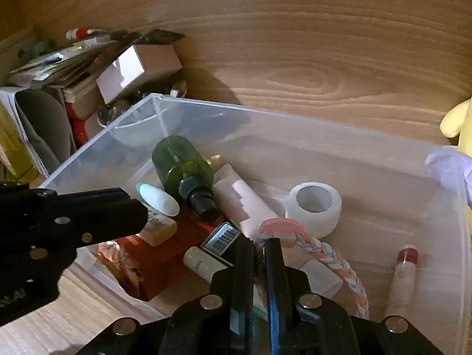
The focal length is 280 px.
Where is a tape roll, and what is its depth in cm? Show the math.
Position in the image: (312, 203)
Endpoints: (292, 188), (337, 223)
Span in pixels = √((337 - 292)² + (223 - 188)²) = 57 px
True span ≈ 4.1 cm
Distance from the camera = focal length × true span / span in pixels = 280 × 4.1 / 57 = 20.1 cm
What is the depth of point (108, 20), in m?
0.290
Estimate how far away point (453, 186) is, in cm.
14.0
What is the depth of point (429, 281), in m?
0.131
